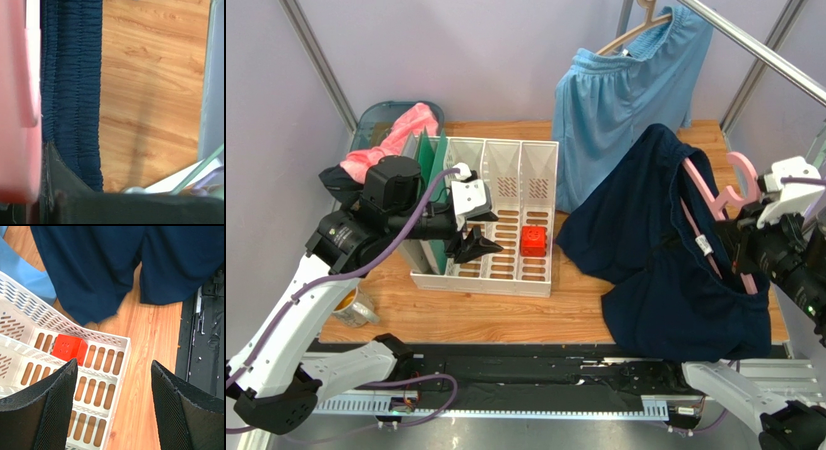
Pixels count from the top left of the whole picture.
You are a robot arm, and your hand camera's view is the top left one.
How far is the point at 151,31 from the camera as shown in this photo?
731 mm

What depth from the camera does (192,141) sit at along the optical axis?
0.669 m

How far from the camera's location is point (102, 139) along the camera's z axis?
0.610m

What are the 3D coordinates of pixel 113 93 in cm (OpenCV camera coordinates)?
(0.0, -3.9, 65.0)

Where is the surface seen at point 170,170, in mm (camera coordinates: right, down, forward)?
(111, 118, 633)

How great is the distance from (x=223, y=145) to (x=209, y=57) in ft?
0.792

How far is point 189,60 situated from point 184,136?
18.6 centimetres

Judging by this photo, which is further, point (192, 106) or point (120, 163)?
point (192, 106)

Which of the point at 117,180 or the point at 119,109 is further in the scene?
the point at 119,109

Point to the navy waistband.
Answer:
(72, 62)

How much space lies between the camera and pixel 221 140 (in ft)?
2.100

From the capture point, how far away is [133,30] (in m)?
0.718

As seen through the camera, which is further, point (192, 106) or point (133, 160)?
point (192, 106)

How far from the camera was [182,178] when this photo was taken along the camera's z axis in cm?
61.2

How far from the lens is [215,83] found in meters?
0.714

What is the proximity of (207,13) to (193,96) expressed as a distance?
0.234 m

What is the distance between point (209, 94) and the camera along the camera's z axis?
71.6 cm

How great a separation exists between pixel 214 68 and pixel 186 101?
10.9 cm
